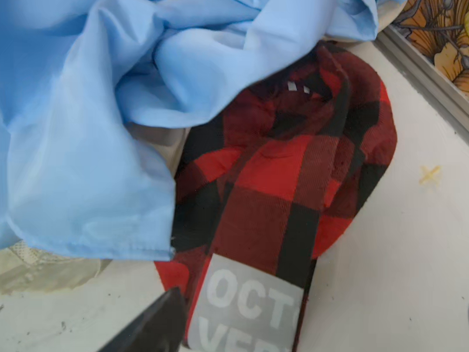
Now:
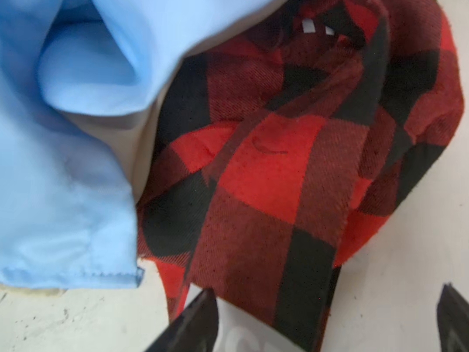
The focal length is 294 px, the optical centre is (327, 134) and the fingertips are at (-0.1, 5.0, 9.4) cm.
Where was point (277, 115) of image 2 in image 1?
[276, 139]
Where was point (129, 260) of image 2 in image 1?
[165, 240]
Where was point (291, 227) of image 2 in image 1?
[290, 203]
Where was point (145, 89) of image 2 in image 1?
[206, 110]
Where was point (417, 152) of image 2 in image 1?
[369, 171]
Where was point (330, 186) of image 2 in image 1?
[316, 174]
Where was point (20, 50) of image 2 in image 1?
[113, 87]
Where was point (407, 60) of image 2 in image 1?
[359, 107]
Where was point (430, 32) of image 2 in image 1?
[373, 90]
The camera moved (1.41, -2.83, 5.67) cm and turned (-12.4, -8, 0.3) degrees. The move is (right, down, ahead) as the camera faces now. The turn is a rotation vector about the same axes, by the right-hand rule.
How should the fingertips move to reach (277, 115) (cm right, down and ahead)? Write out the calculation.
Match in image 1: (276, 139)
Lens distortion: small
With the camera's turn undone = (276, 139) rotated by (12.4, 8, -0.3) degrees = (317, 75)
Shift in x = 317 - 277 = 40 px
Pixels from centre = 317 - 327 = -10 px
Depth = (focal length · move right - pixels from centre · move ahead) / shift = (294 · 1.41 - (-10) · 5.67) / 40 = (414.54 - (-56.7)) / 40 = 471.24 / 40 = 11.8 cm
Right of the camera = (x - centre x) · depth / focal length = (277 - 327) · 11.8 / 294 = -2.0 cm
Down from the camera = (y - centre y) · depth / focal length = (115 - 134) · 11.8 / 294 = -0.8 cm
Offset = (right, down, depth) - fingertips = (-2.0, -0.8, 11.8) - (-0.1, 5.0, 9.4) = (-1.9, -5.8, 2.4) cm
Between the fingers? no
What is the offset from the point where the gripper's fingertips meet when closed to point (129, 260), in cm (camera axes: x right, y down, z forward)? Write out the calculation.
Match in image 1: (165, 240)
Lens distortion: small
With the camera's turn undone = (165, 240) rotated by (12.4, 8, -0.3) degrees = (222, 169)
Shift in x = 222 - 129 = 93 px
Pixels from centre = 222 - 327 = -105 px
Depth = (focal length · move right - pixels from centre · move ahead) / shift = (294 · 1.41 - (-105) · 5.67) / 93 = (414.54 - (-595.35)) / 93 = 1009.89 / 93 = 10.9 cm
Right of the camera ≈ -7.3 cm
Down from the camera ≈ 4.4 cm
Offset = (right, down, depth) - fingertips = (-7.3, 4.4, 10.9) - (-0.1, 5.0, 9.4) = (-7.2, -0.6, 1.5) cm
Between the fingers? no
